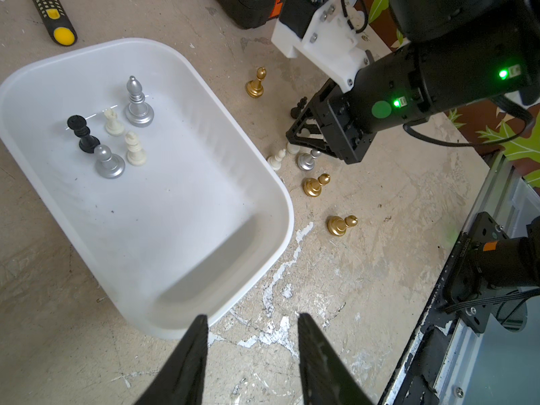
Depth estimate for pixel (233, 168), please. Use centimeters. 26.6 centimeters
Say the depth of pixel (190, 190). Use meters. 0.252 meters
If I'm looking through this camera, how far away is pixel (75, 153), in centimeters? 21.6 centimeters
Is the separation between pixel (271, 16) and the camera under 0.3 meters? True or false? False
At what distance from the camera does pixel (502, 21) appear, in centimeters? 13.5 centimeters
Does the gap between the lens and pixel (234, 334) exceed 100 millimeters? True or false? True
